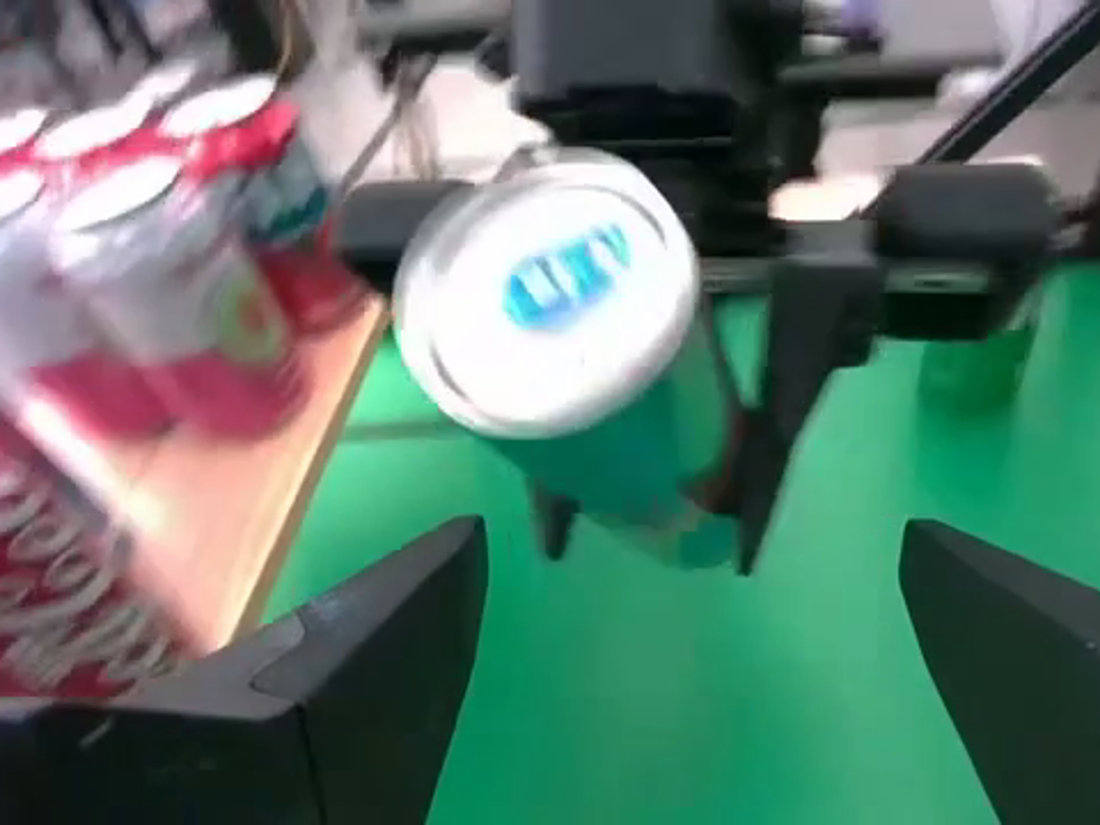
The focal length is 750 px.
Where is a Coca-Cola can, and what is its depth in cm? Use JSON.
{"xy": [154, 264], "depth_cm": 29.7}
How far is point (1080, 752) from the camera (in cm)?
7.1
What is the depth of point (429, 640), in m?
0.083
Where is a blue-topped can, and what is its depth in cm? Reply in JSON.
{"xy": [562, 356], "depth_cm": 11.8}
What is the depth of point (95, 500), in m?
0.251
